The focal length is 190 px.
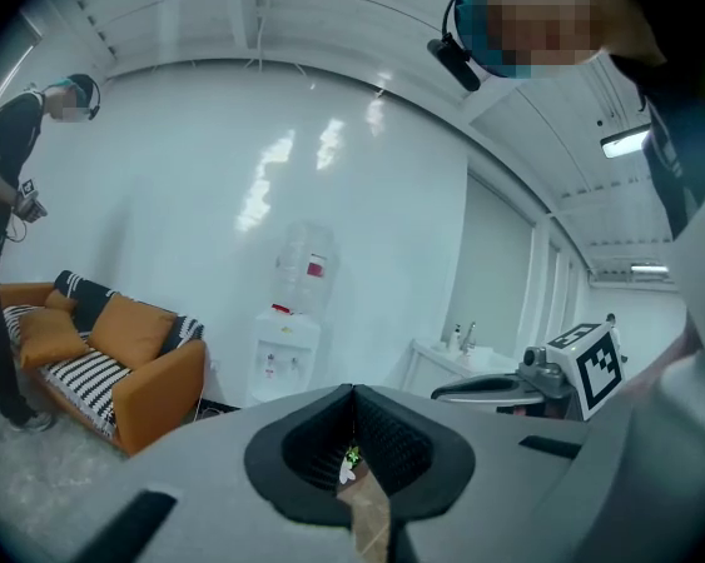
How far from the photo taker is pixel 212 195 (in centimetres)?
97.4

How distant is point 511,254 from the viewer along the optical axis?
176.2cm

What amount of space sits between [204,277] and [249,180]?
2.165 feet

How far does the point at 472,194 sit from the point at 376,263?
1309 millimetres

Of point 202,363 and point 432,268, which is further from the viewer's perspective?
point 432,268

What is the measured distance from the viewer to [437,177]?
4.430 ft

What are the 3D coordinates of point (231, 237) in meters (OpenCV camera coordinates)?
(-0.730, -0.276, 1.012)

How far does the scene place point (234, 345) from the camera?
1019 millimetres

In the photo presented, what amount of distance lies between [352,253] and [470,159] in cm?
152.6

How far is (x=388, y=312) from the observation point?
125.7 cm

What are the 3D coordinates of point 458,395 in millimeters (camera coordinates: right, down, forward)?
(101, 107, 146)

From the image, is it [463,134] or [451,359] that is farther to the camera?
[463,134]

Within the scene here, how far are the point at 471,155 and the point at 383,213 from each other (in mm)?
1215

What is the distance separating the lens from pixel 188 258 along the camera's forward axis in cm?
94.5

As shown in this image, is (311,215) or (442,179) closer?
(311,215)

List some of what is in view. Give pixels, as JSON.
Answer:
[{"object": "water dispenser", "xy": [288, 350]}, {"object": "plant", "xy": [351, 458]}]

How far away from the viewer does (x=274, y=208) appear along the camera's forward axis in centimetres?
107.3

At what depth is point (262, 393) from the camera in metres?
0.77
